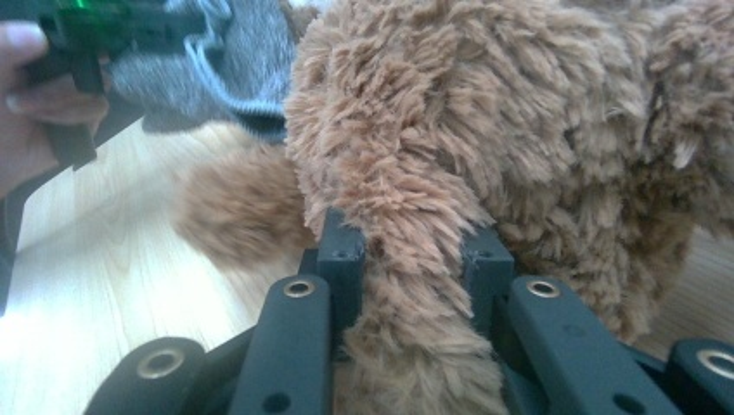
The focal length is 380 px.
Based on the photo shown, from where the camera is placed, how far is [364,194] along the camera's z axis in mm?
86

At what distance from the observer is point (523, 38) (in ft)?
0.270

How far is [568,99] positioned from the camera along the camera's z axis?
0.083 metres

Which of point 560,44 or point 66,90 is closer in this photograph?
point 560,44

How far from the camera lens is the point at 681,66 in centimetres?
7.8

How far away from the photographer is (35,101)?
222 millimetres

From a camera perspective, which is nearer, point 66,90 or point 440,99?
point 440,99

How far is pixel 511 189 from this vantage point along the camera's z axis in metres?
0.090

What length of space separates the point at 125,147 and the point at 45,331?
252mm

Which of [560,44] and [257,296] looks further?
[257,296]

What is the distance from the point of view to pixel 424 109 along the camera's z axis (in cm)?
8.7

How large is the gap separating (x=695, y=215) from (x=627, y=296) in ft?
0.080

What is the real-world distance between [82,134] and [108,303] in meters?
0.117

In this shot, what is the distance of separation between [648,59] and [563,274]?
52 mm

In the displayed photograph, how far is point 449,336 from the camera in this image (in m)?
0.076

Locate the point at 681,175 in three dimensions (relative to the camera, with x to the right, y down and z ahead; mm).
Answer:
(71, -7, 84)

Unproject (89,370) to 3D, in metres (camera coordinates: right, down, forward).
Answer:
(-0.158, 0.094, 0.213)
